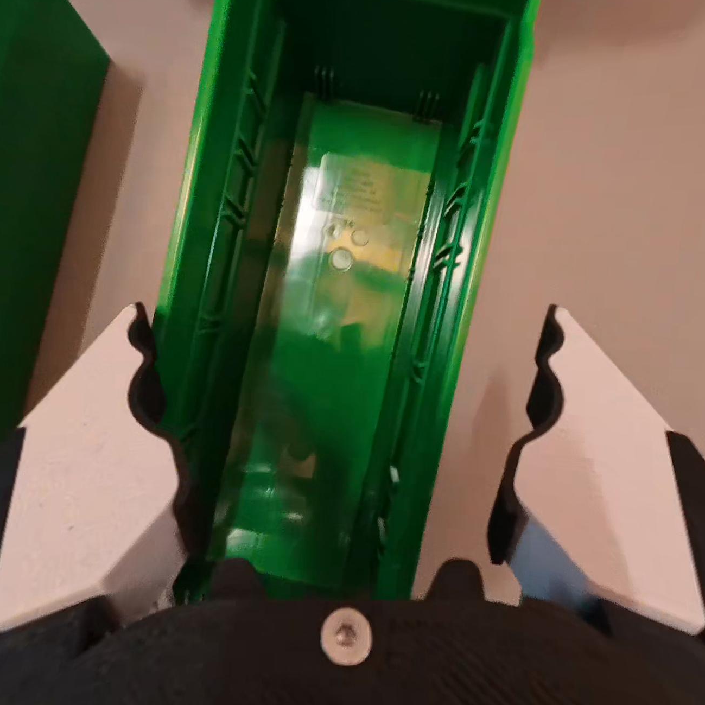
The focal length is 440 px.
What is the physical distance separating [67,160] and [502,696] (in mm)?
302

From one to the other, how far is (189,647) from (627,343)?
0.290 meters

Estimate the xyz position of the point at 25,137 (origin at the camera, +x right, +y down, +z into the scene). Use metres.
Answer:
(-0.160, -0.106, 0.207)

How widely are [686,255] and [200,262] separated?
281 millimetres

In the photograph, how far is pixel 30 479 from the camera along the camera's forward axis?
2.82 inches

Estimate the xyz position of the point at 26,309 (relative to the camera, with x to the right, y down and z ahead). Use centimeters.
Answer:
(-18.7, -2.6, 24.6)

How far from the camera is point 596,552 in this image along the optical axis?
2.53 inches

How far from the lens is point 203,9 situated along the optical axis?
0.255 meters

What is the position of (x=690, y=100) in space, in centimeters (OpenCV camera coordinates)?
(20.3, -15.3, 25.8)

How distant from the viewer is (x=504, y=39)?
6.12 inches

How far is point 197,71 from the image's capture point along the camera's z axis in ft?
0.845

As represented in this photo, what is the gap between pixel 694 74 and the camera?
0.257 m

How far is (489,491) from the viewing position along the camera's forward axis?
0.277m

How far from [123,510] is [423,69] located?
0.694 ft

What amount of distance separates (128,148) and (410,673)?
0.994 ft

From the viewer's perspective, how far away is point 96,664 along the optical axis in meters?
0.049

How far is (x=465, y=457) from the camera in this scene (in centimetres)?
27.5
